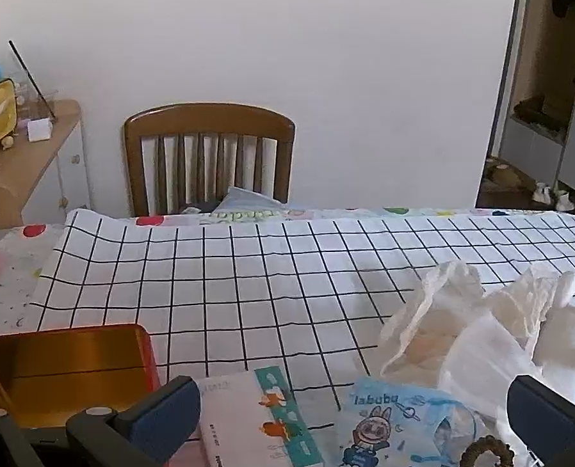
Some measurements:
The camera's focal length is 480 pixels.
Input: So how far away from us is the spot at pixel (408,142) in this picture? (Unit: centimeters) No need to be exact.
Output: Estimated at 146 cm.
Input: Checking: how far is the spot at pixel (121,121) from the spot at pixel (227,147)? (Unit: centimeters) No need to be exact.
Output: Approximately 31 cm.
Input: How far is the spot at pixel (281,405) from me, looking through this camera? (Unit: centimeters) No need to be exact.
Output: Roughly 38 cm.
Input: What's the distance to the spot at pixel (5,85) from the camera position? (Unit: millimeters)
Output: Its depth is about 917 mm.
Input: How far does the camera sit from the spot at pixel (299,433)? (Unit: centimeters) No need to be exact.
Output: Approximately 35 cm.
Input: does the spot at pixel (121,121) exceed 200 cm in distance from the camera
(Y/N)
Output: N.
